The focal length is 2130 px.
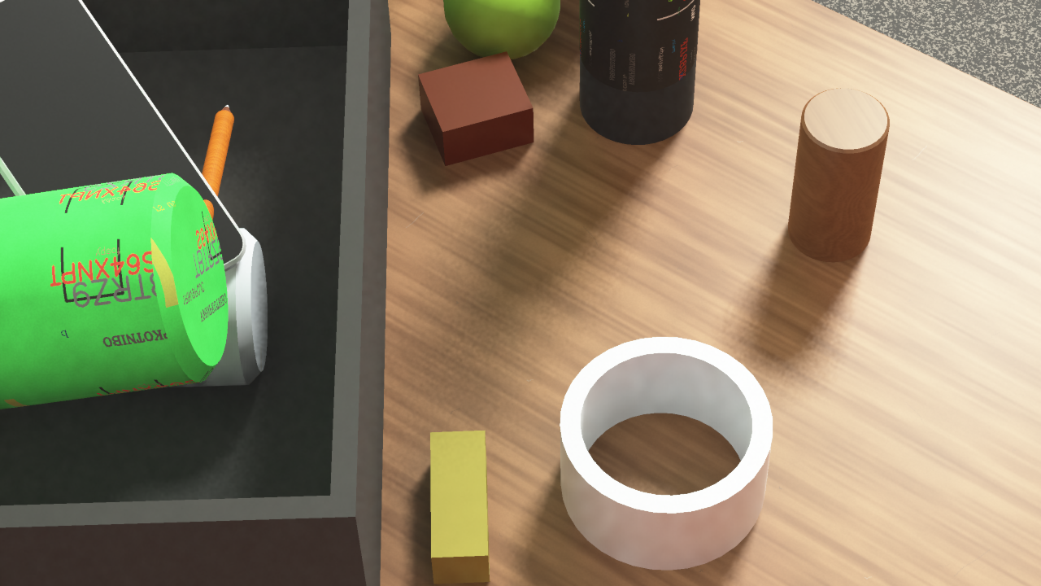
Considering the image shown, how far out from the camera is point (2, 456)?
98.8cm

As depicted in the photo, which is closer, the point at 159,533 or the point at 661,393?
the point at 159,533

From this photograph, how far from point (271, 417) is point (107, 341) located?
169mm

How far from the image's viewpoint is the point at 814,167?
3.288 ft

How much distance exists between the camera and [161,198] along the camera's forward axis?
848 mm

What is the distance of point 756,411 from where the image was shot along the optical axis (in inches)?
37.01

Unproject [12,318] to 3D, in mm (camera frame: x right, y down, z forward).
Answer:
(-201, 10, 840)

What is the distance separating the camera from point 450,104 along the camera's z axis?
108.6 cm

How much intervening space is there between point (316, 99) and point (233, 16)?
63 mm

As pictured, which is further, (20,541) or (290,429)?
(290,429)

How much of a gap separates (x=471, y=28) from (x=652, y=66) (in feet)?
0.351

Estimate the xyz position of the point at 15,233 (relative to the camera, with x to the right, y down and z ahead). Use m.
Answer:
(-0.201, -0.024, 0.848)

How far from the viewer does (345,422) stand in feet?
2.802

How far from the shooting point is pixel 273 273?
105.1 cm

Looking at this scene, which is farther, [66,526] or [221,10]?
[221,10]

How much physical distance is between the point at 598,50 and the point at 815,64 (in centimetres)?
14.0

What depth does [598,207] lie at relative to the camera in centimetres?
107.7

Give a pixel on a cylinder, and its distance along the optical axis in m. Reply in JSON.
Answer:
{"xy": [838, 174], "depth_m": 0.998}
